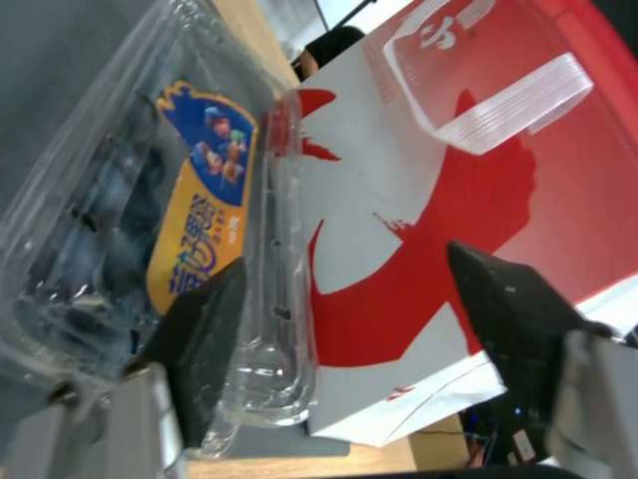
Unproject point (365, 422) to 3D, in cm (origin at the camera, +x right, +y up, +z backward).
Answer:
(3.9, -11.2, -26.9)

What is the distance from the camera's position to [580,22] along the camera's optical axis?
22.6 cm

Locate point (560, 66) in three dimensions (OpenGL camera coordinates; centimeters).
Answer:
(15.4, 8.4, -20.5)

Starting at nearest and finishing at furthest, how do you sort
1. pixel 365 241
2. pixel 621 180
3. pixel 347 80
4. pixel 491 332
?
1. pixel 491 332
2. pixel 621 180
3. pixel 365 241
4. pixel 347 80

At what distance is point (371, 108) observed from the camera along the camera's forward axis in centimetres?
30.7

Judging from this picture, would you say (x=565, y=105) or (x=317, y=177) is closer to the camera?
(x=565, y=105)

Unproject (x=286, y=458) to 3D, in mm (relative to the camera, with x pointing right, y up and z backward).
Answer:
(-22, -110, -221)

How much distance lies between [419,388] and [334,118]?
0.675 ft

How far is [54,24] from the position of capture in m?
0.163

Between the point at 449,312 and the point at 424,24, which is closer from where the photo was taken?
the point at 449,312

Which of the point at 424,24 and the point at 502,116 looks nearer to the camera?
the point at 502,116

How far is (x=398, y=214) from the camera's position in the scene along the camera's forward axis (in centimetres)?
26.2

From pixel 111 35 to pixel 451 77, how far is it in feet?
0.818

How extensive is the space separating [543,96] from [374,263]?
139mm

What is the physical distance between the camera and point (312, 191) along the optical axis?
1.021ft

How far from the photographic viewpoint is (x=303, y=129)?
0.348 meters

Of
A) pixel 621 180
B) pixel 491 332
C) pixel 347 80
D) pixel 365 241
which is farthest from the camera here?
pixel 347 80

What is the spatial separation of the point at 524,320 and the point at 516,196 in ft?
0.524

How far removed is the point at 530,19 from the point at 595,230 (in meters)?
0.132

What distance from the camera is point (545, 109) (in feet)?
0.655

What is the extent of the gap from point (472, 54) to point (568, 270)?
0.483 ft

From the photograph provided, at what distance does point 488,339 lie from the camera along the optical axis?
0.108 m

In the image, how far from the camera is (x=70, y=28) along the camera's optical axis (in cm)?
17.1
